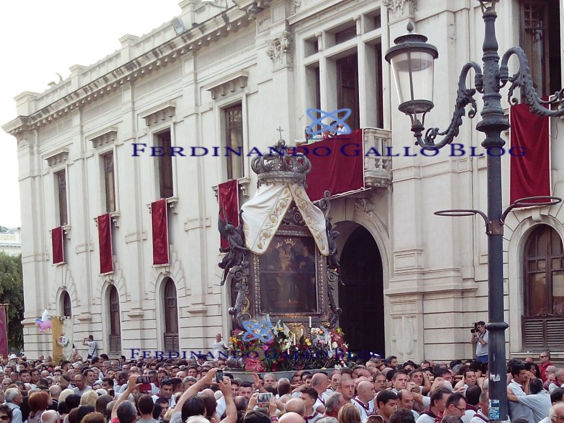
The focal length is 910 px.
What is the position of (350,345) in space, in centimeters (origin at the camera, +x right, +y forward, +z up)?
(192, 2559, -375)

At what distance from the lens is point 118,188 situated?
3302cm

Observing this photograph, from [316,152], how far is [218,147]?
5.61m

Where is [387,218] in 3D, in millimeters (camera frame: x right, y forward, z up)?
(2589, 22361, -178)

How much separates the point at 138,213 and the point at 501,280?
24.7m

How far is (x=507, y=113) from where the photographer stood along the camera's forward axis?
64.1 ft

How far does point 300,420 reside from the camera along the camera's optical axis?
6.56m

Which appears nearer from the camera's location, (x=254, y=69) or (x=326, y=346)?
(x=326, y=346)

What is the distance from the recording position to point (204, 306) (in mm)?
28531

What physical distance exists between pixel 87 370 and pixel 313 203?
612 cm

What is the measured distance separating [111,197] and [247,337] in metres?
18.8

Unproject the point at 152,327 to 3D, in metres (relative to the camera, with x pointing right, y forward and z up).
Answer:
(-4.42, 31.17, -3.95)

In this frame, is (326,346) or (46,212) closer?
(326,346)

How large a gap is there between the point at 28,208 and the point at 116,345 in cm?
922

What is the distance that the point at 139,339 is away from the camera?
104 ft

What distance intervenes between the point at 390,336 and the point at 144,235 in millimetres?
12707

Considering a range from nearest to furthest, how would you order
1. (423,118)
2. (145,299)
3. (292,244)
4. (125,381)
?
(423,118), (125,381), (292,244), (145,299)

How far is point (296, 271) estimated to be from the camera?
17768 millimetres

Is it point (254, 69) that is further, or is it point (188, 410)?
point (254, 69)

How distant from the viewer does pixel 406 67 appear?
930cm

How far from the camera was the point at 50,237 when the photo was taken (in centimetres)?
3856

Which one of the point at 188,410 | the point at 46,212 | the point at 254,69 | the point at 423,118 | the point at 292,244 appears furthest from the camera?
the point at 46,212

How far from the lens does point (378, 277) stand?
26.1 metres
